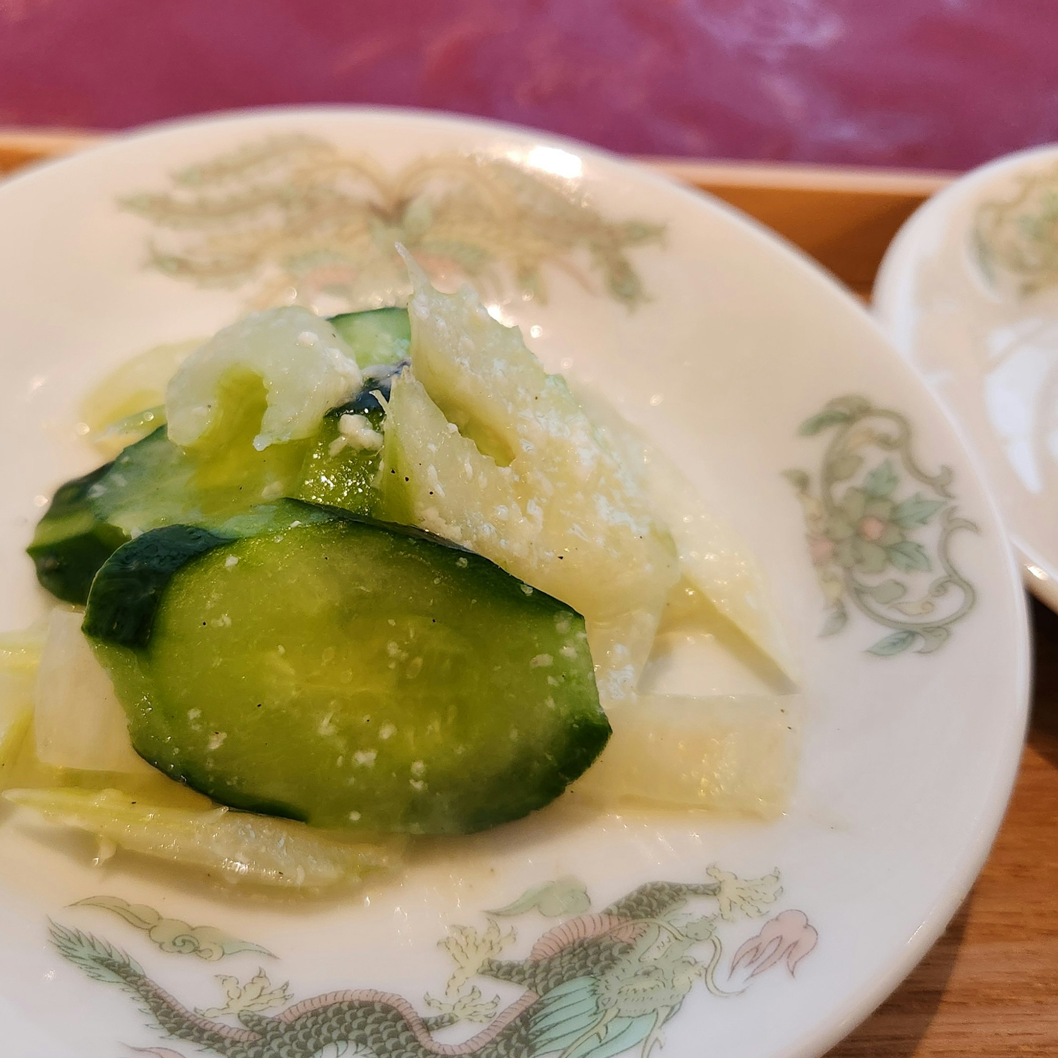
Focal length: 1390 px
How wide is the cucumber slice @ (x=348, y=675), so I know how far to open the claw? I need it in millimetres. Approximately 26 millimetres.
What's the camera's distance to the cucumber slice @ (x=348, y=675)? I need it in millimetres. Approximately 118 millimetres.
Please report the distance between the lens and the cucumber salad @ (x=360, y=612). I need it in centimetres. Approximately 11.8 centimetres.
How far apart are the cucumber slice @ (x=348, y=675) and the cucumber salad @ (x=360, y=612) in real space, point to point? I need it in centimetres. Approximately 0.5 centimetres.
